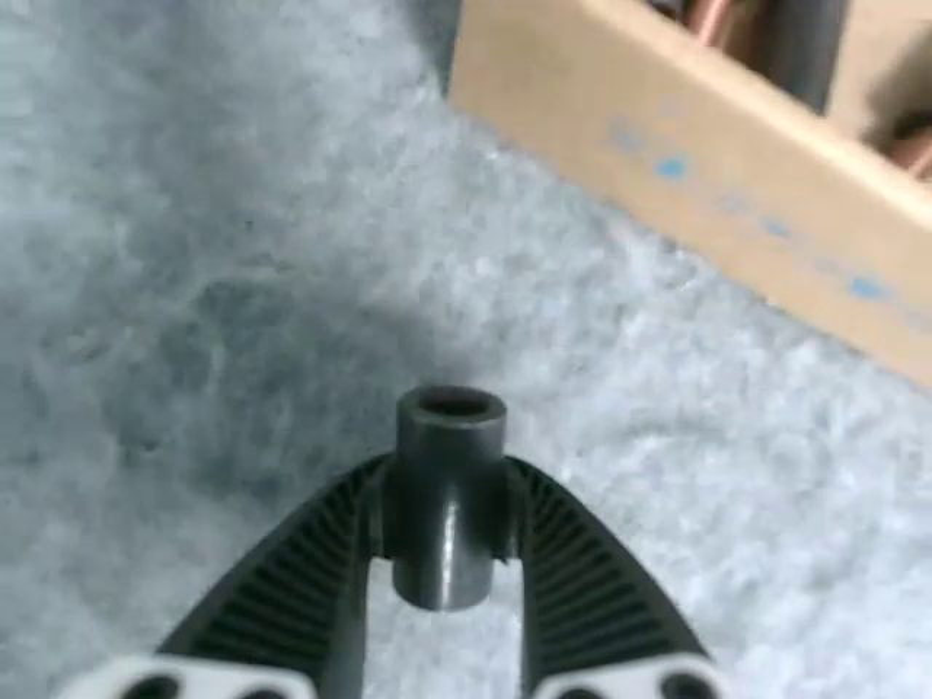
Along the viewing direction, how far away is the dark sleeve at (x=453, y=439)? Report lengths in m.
Maybe 0.104 m.
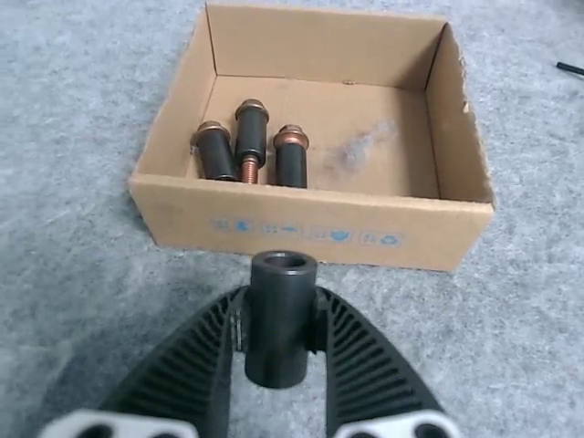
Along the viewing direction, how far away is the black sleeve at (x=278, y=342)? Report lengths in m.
Maybe 0.116 m.
